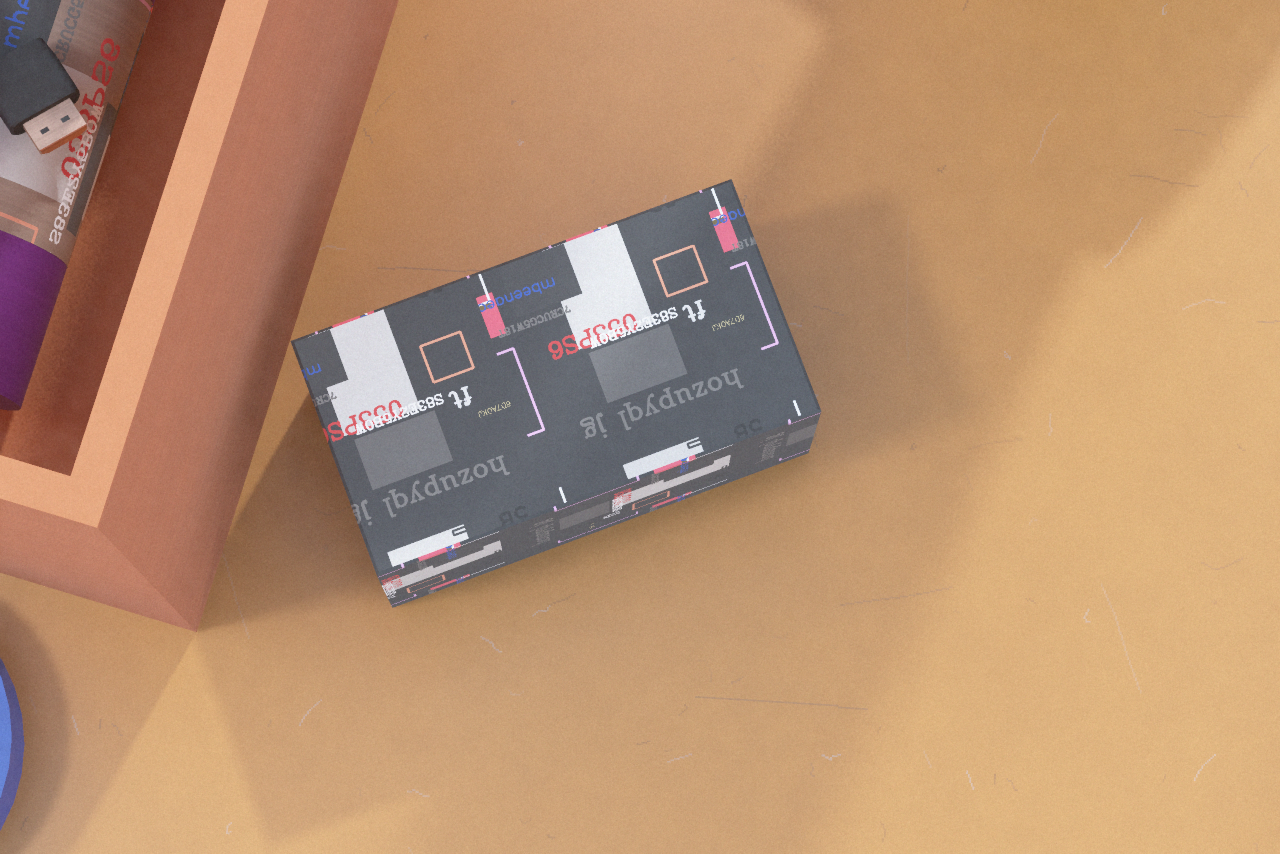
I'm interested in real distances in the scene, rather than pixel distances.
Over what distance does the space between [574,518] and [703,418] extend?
0.050 m

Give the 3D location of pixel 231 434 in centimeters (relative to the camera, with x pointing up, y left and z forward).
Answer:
(-0.2, 10.6, 109.0)

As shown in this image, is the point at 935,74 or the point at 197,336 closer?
the point at 197,336

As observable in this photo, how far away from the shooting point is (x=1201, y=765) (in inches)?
44.65

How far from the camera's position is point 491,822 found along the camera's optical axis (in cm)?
113.1

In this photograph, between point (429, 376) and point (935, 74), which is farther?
point (935, 74)

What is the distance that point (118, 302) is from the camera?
114.9 cm

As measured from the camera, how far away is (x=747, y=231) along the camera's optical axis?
3.541ft

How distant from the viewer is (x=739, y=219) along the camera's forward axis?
1.080m

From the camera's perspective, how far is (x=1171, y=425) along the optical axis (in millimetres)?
1148

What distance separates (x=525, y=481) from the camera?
106.9 centimetres

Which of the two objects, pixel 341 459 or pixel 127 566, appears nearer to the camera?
pixel 127 566

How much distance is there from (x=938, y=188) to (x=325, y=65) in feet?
0.627

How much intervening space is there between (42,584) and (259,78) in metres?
0.227

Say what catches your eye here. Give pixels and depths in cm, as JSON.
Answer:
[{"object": "plug", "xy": [39, 97], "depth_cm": 108.7}]

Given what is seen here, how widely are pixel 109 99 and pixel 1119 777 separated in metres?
0.327

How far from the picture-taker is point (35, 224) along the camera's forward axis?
1.101m

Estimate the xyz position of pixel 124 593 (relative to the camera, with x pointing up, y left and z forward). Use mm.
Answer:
(-43, 133, 1081)
